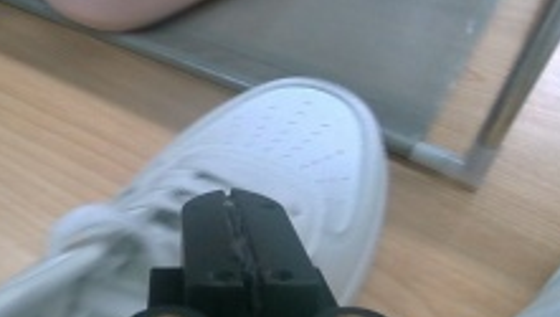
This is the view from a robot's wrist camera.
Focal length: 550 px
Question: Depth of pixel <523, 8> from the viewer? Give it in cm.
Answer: 39.1 centimetres

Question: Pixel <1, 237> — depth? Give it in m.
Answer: 0.248 metres

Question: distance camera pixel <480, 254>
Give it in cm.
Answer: 26.3 centimetres

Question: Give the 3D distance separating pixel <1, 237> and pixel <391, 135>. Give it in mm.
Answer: 203 millimetres

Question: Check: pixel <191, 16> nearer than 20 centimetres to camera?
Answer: no

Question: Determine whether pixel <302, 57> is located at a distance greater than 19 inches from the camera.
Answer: no

